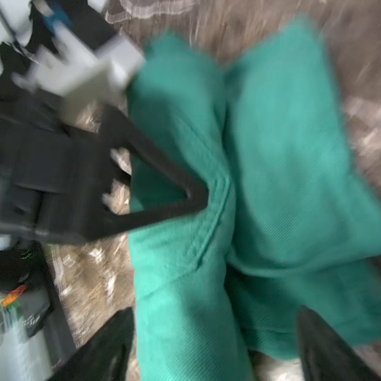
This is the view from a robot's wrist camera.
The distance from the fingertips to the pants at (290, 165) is 11.2 cm.
